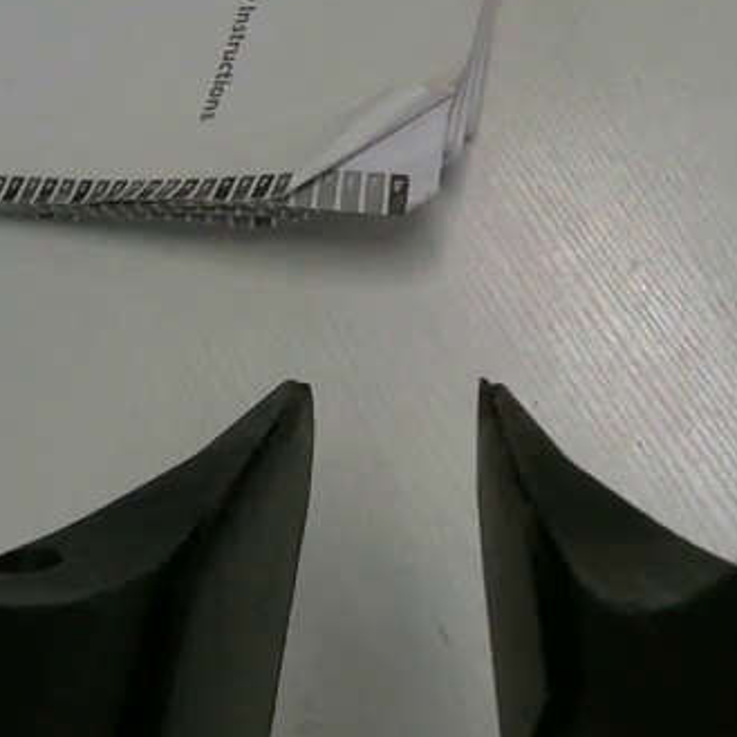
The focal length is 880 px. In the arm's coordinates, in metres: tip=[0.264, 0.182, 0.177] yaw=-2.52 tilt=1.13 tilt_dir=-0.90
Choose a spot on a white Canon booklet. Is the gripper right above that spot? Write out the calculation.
White Canon booklet: pixel (164, 5)
Spot straight below the gripper: (455, 463)
Gap right in the picture ≈ -0.116 m
Gap up in the picture ≈ 0.177 m
Picture right, in the arm's axes = (cos(yaw), sin(yaw)) = (cos(-2.52), sin(-2.52)) = (-0.813, -0.582)
Picture up, in the arm's axes = (-sin(yaw), cos(yaw)) = (0.582, -0.813)
Move = gap right * picture right + gap up * picture up = -0.116 * (-0.813, -0.582) + 0.177 * (0.582, -0.813) = (0.197, -0.076) m
Goal = tip + move = (0.264, 0.182) + (0.197, -0.076) = (0.461, 0.106) m
Length of the move = sqrt(0.197^2 + (-0.076)^2) = 0.211 m
Lined up (within 0.02 m)? 0.211 >= 0.02, so no
